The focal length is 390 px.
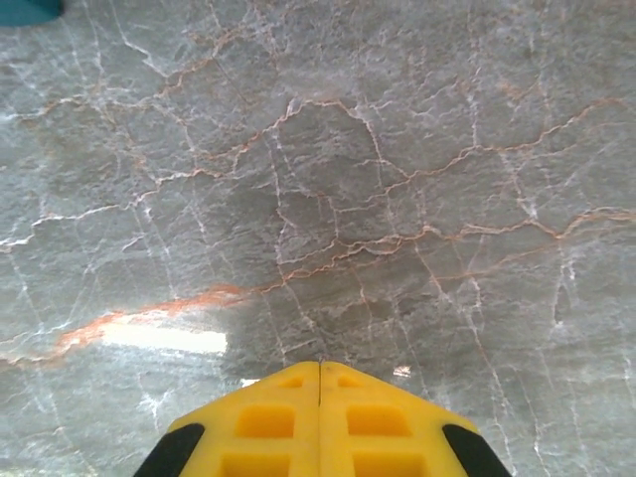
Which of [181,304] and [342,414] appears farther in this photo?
[181,304]

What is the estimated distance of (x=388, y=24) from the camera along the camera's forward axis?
88 mm

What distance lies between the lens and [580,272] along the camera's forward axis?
0.319 feet

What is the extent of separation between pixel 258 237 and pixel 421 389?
5.9 cm

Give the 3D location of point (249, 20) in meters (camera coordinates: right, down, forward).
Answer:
(-0.017, -0.049, 0.089)

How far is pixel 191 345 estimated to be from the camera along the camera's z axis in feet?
0.34

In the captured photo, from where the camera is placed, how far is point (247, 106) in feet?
0.30

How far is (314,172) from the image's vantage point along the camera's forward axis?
0.09 m

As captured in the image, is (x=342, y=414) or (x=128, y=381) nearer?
(x=342, y=414)

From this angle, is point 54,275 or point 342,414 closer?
point 342,414

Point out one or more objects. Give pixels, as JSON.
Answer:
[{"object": "padlock", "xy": [26, 8]}]

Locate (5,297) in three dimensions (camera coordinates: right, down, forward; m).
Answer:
(-0.084, 0.016, 0.102)

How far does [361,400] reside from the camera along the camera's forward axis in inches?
2.82

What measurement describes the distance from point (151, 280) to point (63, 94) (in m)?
0.05

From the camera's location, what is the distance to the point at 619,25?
8.7cm

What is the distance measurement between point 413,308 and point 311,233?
0.03 meters

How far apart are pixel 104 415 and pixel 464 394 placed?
0.324 ft

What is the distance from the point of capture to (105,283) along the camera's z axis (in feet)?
0.33
